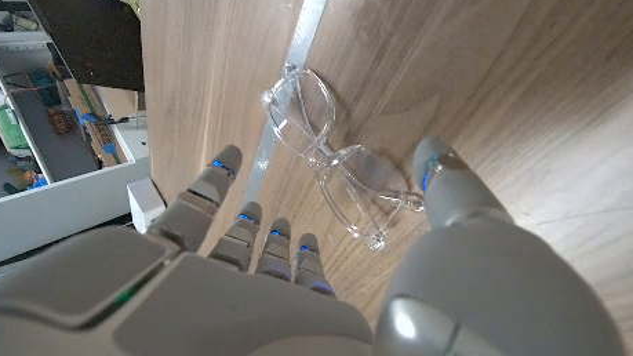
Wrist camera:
[request] Point [421, 90]: more than 14 in from the lens or not?
[reply] no
[request] How far away from the viewer does point [130, 102] sit in inches? Tell me briefly.
[reply] Close to 63.2 in.
[request] Give me the depth of point [366, 298]. (in inches) Tell me briefly.
[reply] Roughly 10.4 in from the viewpoint.
[request] What's the camera's distance to point [35, 90] in inches? Tell me briefly.
[reply] About 72.6 in from the camera.
